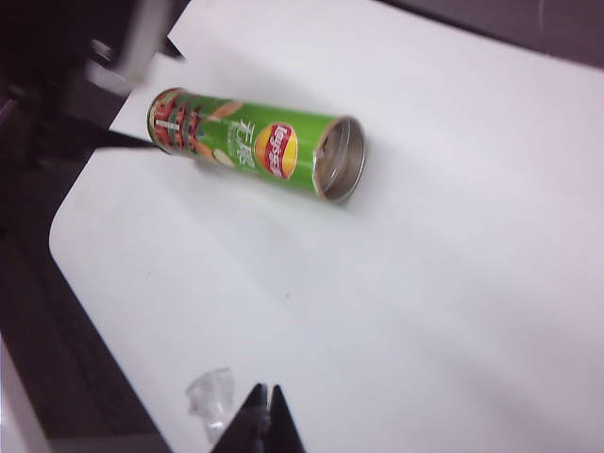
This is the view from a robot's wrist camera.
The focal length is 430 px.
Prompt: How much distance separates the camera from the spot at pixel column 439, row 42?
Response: Somewhere near 36.4 centimeters.

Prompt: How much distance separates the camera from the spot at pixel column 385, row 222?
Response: Somewhere near 34.3 centimeters.

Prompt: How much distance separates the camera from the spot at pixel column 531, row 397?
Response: Somewhere near 26.5 centimeters.

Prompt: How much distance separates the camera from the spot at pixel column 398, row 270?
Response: Somewhere near 32.7 centimeters.

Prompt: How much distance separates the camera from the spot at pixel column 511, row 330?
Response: Somewhere near 28.0 centimeters.

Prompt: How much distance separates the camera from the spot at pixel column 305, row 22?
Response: Somewhere near 44.5 centimeters.

